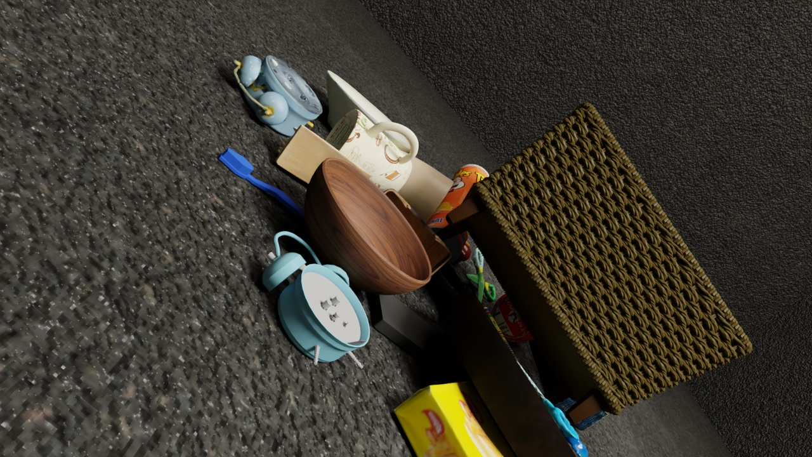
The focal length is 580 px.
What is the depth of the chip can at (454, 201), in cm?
88.3
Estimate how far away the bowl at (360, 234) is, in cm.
54.8
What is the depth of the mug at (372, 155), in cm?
72.0
